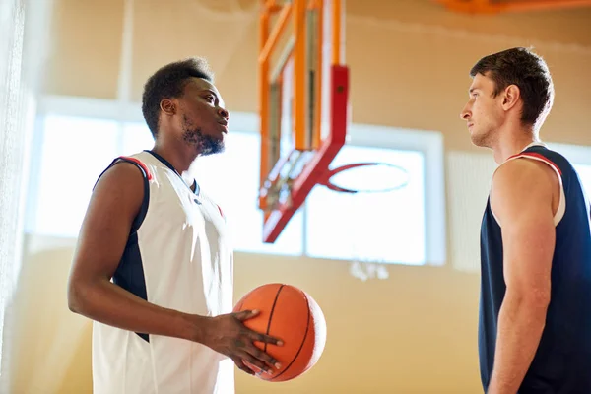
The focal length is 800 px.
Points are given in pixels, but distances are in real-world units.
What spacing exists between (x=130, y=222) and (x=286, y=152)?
1911 mm

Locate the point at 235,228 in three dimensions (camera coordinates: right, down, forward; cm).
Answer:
(-40, 21, 544)

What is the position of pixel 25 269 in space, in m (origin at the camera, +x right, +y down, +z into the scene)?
(-1.71, 0.46, 5.07)

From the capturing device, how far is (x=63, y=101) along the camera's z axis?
543 centimetres

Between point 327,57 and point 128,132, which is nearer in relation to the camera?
point 327,57

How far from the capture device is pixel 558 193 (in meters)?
2.02

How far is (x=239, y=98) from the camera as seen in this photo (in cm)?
570

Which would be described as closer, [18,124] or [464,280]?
[18,124]

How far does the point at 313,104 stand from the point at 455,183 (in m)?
2.58

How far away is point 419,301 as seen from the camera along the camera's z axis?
18.4 ft

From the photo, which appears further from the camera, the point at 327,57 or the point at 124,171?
the point at 327,57

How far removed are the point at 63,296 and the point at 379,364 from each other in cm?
213

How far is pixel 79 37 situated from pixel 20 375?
231cm

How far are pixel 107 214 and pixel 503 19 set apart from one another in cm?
499

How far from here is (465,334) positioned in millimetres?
5609

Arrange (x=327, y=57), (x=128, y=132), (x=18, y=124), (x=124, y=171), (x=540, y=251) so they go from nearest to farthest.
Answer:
(x=540, y=251) → (x=124, y=171) → (x=327, y=57) → (x=18, y=124) → (x=128, y=132)

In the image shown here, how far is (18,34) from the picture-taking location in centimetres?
383

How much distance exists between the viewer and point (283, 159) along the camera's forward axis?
13.1 ft

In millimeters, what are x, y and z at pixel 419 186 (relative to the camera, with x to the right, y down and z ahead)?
(902, -75, 5848)

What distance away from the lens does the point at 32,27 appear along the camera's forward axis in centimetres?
515

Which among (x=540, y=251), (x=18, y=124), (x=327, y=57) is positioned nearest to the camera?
(x=540, y=251)

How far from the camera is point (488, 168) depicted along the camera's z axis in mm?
5984

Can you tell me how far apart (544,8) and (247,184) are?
2.82 meters
